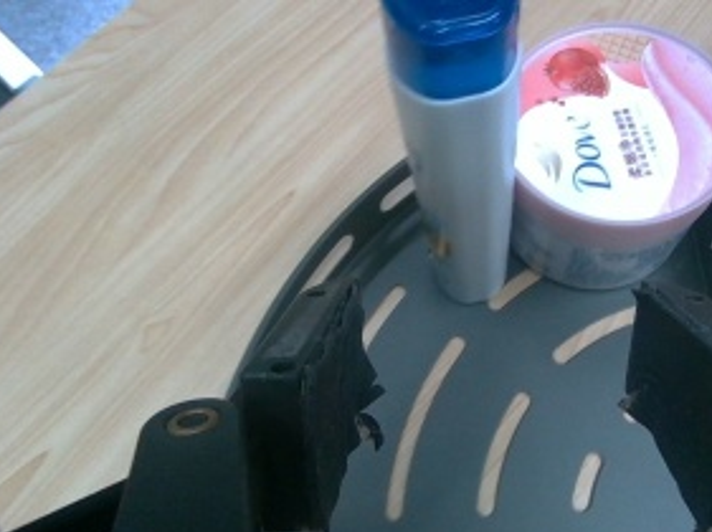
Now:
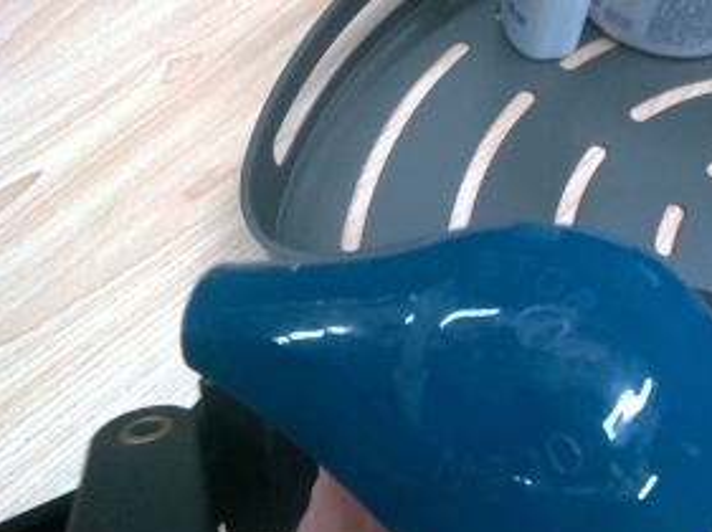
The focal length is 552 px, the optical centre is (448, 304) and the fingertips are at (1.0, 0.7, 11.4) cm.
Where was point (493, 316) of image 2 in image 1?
out of view
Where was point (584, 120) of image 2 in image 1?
[509, 364]
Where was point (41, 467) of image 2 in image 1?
out of view
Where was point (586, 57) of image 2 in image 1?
[512, 294]
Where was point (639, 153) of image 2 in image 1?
[561, 398]
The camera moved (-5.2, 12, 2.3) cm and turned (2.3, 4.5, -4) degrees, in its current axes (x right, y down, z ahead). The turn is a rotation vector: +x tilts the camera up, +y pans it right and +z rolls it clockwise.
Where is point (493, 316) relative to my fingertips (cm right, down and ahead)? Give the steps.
Match in image 1: out of view, so can't triangulate
Depth ≈ 5.7 cm
Right of the camera = (x - centre x) × depth / focal length = (493 - 448) × 5.7 / 552 = 0.5 cm
Down from the camera = (y - centre y) × depth / focal length = (316 - 304) × 5.7 / 552 = 0.1 cm
From the fingertips = (right, down, depth) - fingertips = (0.5, 0.1, 5.7) - (1.0, 0.7, 11.4) = (-0.5, -0.6, -5.7) cm
Between the fingers? no
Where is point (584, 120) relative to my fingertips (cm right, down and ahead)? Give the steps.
Match in image 1: (509, 364)
Lens distortion: small
Corrected for the turn = (509, 364) rotated by (-2.3, -4.5, 4) degrees = (461, 389)
Disparity in y = 389 - 120 = 269 px
Pixels from centre = 389 - 304 = 85 px
Depth = (focal length × move down - pixels from centre × move ahead) / disparity = (552 × 12 - 85 × 2.3) / 269 = (6624 - 195.5) / 269 = 6428.5 / 269 = 23.9 cm
Right of the camera = (x - centre x) × depth / focal length = (584 - 448) × 23.9 / 552 = 5.9 cm
Down from the camera = (y - centre y) × depth / focal length = (120 - 304) × 23.9 / 552 = -8.0 cm
From the fingertips = (right, down, depth) - fingertips = (5.9, -8.0, 23.9) - (1.0, 0.7, 11.4) = (4.9, -8.7, 12.5) cm
Between the fingers? no
